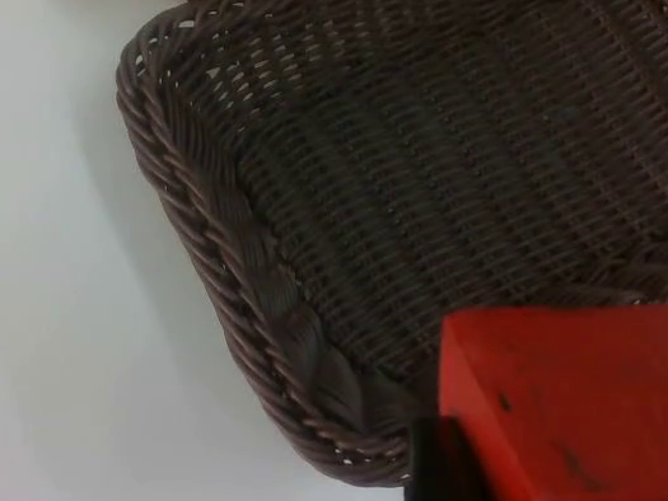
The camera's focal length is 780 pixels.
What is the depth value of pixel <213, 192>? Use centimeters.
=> Approx. 28.5 cm
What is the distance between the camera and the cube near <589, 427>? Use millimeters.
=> Approx. 95 mm
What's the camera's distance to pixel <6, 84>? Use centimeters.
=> Approx. 34.9 cm
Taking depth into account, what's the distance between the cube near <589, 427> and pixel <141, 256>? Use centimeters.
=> Approx. 26.1 cm
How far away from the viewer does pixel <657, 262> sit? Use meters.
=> Approx. 0.321 m
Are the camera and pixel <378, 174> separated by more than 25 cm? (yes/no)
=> Yes
